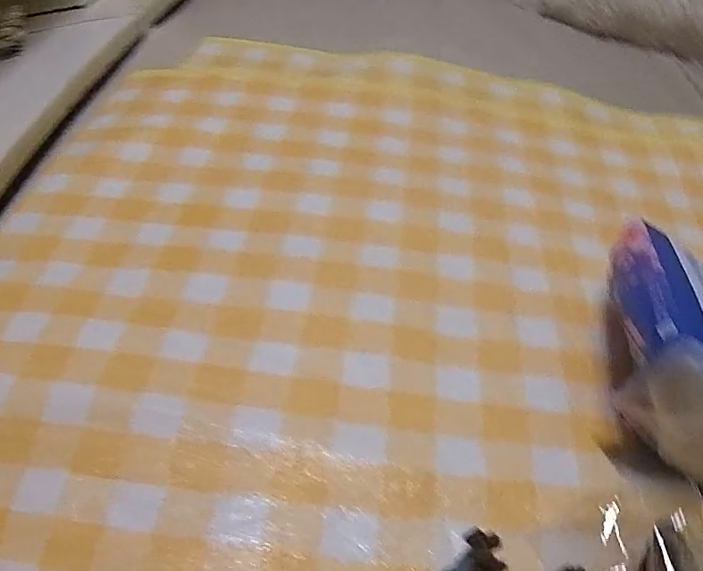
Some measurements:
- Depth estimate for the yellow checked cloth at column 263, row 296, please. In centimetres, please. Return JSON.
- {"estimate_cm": 31}
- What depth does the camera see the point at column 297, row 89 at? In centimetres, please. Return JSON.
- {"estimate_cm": 48}
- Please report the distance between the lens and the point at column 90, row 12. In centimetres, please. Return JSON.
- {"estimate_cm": 58}
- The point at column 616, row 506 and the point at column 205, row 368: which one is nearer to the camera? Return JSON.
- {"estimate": "point at column 616, row 506"}
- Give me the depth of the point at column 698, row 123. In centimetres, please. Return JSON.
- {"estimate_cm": 51}
